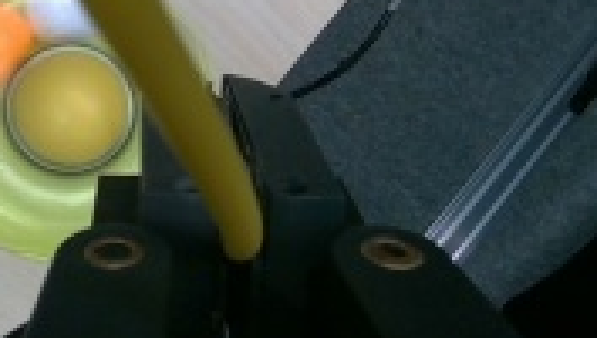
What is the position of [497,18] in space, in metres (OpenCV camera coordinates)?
(0.333, -0.261, 1.329)

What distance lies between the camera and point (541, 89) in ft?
4.562

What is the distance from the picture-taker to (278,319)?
8.3cm

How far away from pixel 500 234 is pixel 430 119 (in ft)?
0.829

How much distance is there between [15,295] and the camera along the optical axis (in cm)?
41.8

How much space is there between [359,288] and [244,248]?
1.4 centimetres

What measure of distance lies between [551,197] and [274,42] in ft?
3.542

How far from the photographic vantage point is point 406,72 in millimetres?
1275

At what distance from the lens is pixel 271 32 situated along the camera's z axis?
462 mm

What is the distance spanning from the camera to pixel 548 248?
4.756 feet

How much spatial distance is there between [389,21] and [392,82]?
0.331 feet

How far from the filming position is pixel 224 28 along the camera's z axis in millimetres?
447

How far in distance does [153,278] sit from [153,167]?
0.021 meters

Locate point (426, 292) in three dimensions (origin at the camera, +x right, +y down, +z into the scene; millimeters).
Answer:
(11, 11, 71)

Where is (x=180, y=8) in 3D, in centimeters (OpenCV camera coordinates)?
(-7.1, -9.7, 43.3)

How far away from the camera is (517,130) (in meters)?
1.382

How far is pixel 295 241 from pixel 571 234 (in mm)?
1471

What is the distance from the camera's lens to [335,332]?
2.93 inches
